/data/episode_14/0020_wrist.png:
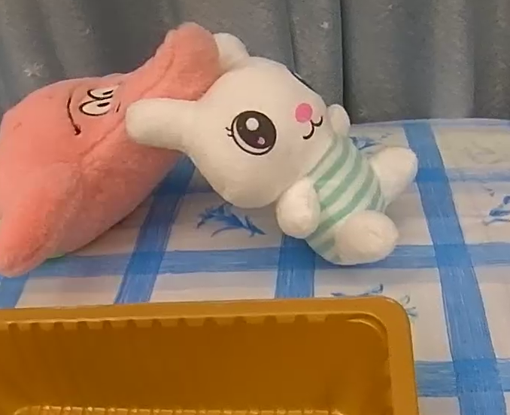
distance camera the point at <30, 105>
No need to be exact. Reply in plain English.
Depth: 418 mm.

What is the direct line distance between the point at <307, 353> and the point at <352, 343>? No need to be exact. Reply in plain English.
They're about 24 mm apart.

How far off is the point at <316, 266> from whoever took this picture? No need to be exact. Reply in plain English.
It's about 404 mm away.

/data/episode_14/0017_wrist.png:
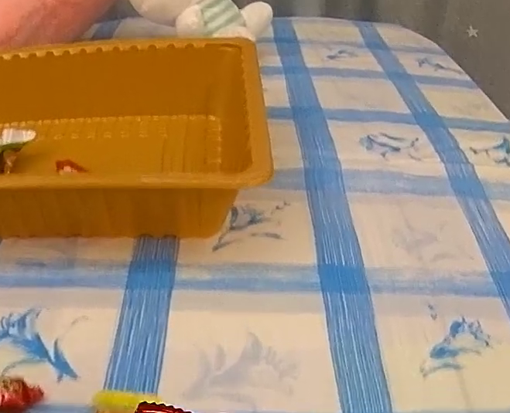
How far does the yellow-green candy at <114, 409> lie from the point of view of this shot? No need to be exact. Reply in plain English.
Roughly 246 mm.

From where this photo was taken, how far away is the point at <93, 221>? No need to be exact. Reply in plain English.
The camera is 349 mm from the point at <93, 221>.

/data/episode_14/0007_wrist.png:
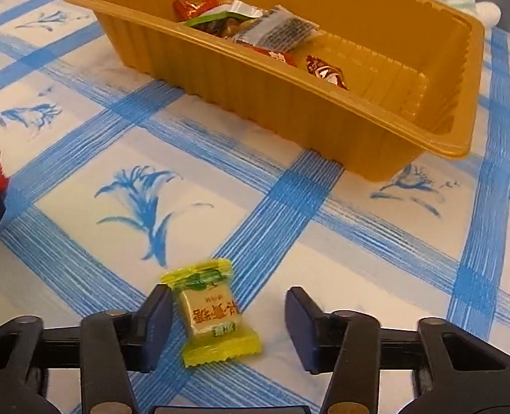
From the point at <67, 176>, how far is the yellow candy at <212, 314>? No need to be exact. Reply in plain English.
I get 116 mm.

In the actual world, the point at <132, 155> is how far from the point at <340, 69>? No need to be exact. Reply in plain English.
About 185 mm, straight-line.

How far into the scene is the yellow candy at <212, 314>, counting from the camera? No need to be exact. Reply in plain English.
155 mm, roughly.

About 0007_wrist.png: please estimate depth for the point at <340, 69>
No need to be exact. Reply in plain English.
Roughly 311 mm.

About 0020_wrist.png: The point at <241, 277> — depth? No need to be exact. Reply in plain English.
I'd estimate 405 mm.

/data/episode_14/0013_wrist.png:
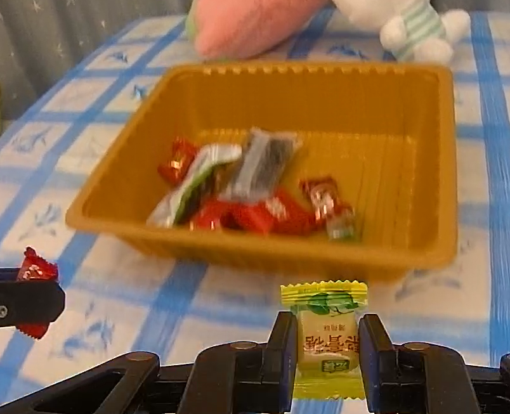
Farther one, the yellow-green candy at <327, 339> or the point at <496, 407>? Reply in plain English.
Looks like the yellow-green candy at <327, 339>.

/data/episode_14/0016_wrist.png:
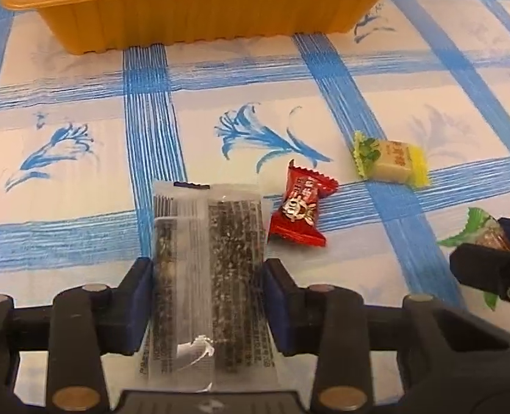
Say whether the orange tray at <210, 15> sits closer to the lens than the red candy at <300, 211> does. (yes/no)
no

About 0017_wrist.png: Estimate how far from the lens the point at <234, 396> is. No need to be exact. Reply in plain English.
266 mm, roughly.

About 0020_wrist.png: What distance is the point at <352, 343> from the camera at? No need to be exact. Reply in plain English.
Somewhere near 272 mm.

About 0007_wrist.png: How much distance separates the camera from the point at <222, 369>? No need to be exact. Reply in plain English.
Somewhere near 153 mm.

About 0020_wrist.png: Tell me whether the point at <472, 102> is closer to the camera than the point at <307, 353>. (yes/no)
no

